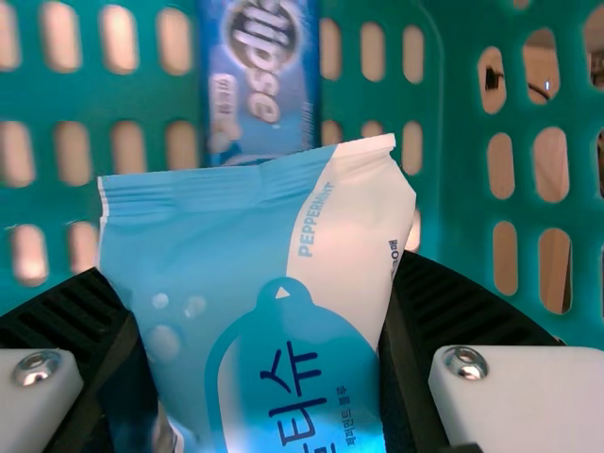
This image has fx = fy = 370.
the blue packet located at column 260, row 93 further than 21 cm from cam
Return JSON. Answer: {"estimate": false}
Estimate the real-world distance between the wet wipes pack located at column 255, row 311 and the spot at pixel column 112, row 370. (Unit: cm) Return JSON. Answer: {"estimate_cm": 3.0}
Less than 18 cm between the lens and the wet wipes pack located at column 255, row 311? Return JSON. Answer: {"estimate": true}
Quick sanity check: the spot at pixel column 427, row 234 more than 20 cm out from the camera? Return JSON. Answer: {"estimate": false}
